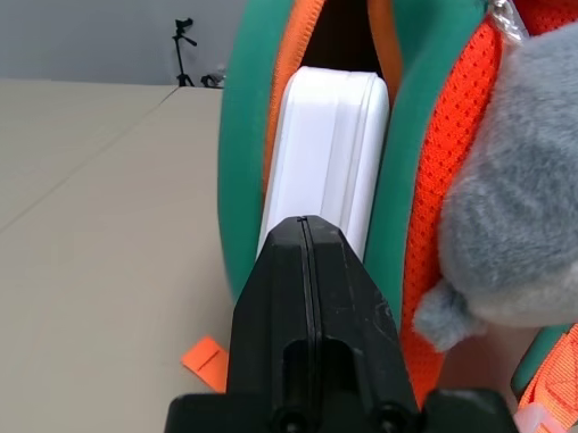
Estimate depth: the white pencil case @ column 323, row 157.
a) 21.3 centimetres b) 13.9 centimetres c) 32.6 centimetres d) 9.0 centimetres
b
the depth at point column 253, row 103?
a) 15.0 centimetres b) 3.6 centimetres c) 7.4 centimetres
a
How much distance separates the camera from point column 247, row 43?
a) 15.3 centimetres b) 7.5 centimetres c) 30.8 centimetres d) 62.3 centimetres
a
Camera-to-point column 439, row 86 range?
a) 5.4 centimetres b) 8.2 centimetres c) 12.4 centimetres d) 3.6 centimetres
c
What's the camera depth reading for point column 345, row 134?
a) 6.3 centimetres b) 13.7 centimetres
b
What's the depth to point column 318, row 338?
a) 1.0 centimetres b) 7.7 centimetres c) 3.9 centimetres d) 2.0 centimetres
b
